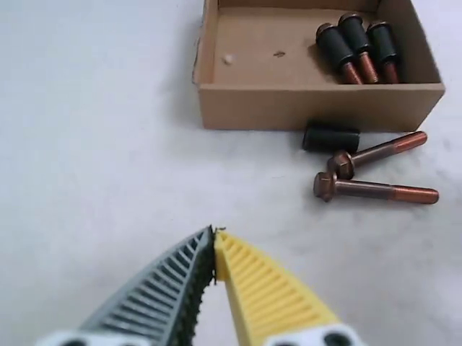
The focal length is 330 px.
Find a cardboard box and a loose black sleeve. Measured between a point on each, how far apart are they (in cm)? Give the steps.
Cardboard box: at (317, 109), depth: about 28.7 cm
Loose black sleeve: at (330, 139), depth: about 28.7 cm
Difference in the image plane: about 2.9 cm
Depth difference = 28.7 - 28.7 = 0.0 cm
Distance = sqrt(difference in the image plane^2 + depth difference^2) = sqrt(2.9^2 + 0.0^2) = 2.9 cm
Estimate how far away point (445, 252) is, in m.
0.255
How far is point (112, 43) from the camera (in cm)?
37.6
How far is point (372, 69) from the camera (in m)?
0.340
